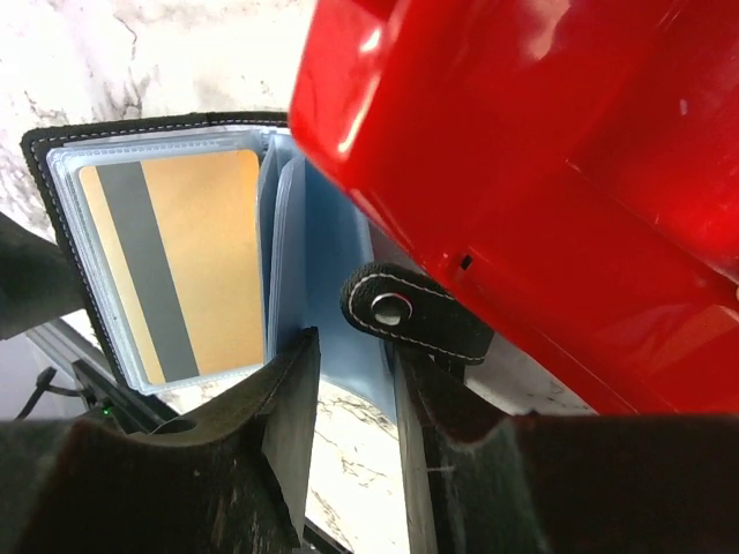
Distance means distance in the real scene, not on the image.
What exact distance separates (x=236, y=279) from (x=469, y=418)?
0.115m

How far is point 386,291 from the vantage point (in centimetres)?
11.4

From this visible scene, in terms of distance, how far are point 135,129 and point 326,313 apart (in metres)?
0.083

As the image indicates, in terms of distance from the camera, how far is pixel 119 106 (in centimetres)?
21.8

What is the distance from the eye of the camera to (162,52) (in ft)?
0.591

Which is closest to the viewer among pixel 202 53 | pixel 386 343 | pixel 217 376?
pixel 386 343

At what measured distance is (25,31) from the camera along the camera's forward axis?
0.250 meters

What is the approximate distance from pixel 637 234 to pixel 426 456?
64 millimetres

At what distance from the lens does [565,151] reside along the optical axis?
9.3 cm

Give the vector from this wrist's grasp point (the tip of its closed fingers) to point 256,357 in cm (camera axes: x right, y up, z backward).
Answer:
(-4.2, -1.2, -3.6)

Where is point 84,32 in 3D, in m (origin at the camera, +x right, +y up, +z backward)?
(-0.137, 0.117, -0.212)

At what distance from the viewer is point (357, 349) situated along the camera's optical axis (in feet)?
0.500

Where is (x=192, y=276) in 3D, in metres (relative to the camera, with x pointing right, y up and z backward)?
(-0.065, 0.001, -0.163)

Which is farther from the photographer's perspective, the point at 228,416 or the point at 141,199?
the point at 141,199

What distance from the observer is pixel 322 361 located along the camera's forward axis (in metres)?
0.162

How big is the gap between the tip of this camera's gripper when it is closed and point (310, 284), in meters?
0.024

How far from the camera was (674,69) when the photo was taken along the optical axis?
0.081 metres

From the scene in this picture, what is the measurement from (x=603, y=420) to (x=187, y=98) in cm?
19.3

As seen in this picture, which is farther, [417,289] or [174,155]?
[174,155]

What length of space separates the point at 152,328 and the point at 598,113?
0.516 feet

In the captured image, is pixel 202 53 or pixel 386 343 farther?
pixel 202 53

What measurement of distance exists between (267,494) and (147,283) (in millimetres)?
107

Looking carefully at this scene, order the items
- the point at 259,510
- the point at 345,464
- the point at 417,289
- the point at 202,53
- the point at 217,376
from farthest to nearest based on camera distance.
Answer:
the point at 345,464 → the point at 217,376 → the point at 202,53 → the point at 417,289 → the point at 259,510

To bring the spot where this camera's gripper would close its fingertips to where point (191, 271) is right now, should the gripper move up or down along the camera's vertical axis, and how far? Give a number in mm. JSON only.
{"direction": "up", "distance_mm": 23}

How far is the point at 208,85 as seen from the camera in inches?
6.69

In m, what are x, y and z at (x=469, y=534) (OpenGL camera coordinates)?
(0.011, -0.030, -0.052)

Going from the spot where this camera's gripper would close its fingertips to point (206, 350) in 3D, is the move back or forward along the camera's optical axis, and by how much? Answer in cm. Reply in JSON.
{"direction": "forward", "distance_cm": 2.9}
